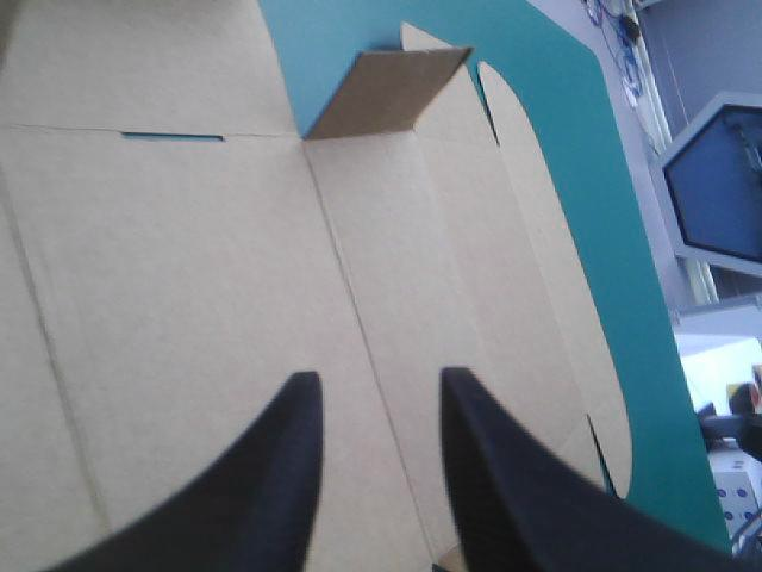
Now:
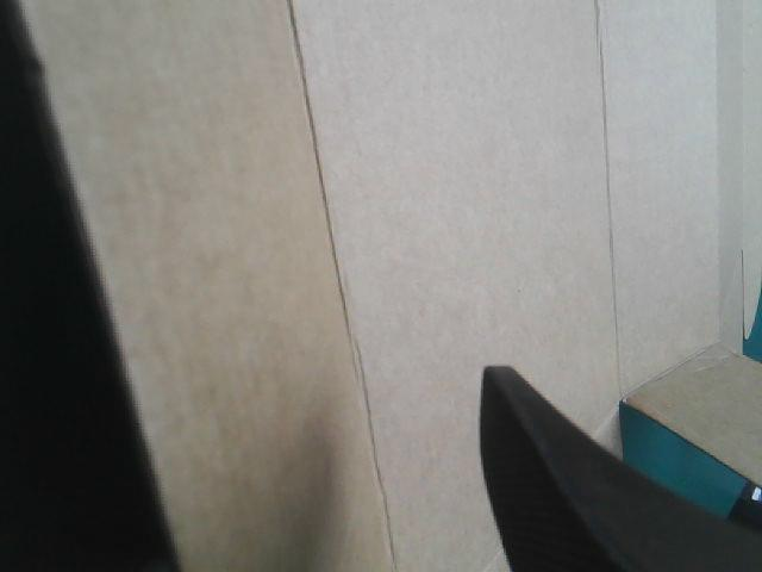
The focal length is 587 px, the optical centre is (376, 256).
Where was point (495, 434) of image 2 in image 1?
on the gripper
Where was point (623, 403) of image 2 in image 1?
[435, 566]
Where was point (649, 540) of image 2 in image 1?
on the gripper
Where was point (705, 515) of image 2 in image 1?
on the gripper
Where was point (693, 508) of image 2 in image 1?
on the gripper
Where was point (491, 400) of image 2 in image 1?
on the gripper
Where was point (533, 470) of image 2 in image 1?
on the gripper
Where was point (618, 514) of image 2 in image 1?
on the gripper
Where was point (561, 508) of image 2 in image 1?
on the gripper
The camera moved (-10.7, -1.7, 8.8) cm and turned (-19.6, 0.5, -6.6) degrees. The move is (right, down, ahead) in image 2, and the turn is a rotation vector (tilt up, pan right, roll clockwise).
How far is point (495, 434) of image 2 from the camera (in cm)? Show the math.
Match in image 1: it moves with the camera, so can't triangulate
Depth ≈ 10.6 cm
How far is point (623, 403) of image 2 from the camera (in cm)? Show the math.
Match in image 1: (435, 566)
Lens distortion: small
Without the rotation = (435, 566) rotated by (19.6, -0.5, 6.6) degrees = (402, 345)
Shift in x = 402 - 623 = -221 px
Pixels from centre = 402 - 376 = 26 px
Depth = (focal length · move right - pixels from centre · move ahead) / shift = (587 · (-10.7) - 26 · 8.8) / (-221) = (-6280.9 - 228.8) / (-221) = -6509.7 / (-221) = 29.5 cm
